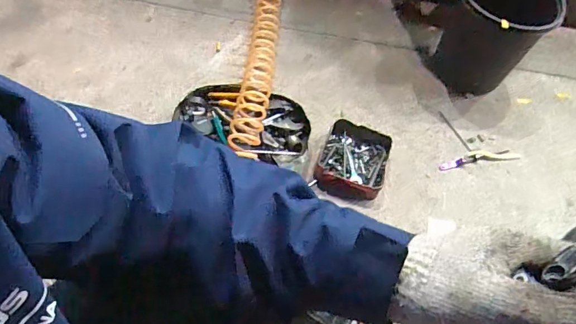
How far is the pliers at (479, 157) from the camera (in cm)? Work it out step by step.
Edge pixels: (438, 167), (518, 154)
True span across the line of sight: about 20.1 cm
Apparent span = sqrt((518 - 438)^2 + (167 - 154)^2) = 81 px
Focal length: about 440 px
Distance = focal length * true span / apparent span = 440 * 20.1 / 81 = 109.2 cm
